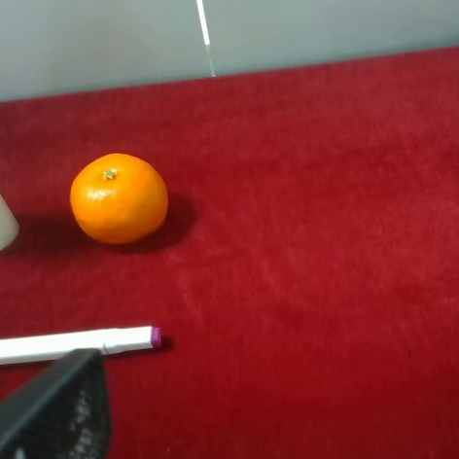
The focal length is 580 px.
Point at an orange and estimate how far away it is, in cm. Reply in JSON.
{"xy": [120, 199], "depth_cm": 45.5}
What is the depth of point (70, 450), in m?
0.11
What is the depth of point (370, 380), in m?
0.40
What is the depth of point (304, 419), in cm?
38.5
